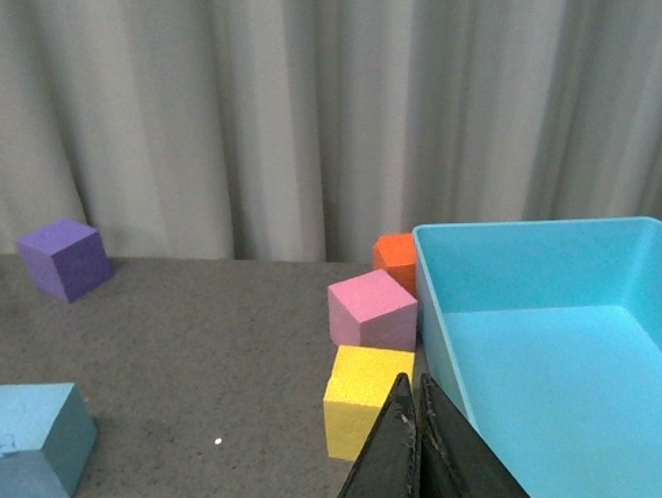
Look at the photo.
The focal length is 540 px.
- How far does the camera sit from the spot at pixel 305,162, in cm?
= 60.4
- Say how far the spot at pixel 165,82 is from the spot at pixel 305,162. [cm]
= 16.3
- Depth reading at the spot at pixel 645,163, in cm?
= 58.7
- Which is farther away in this picture, the spot at pixel 90,208 or the spot at pixel 519,298?
= spot at pixel 90,208
- How far into the scene is the spot at pixel 165,82, counting from the camera, in cm?
= 55.5
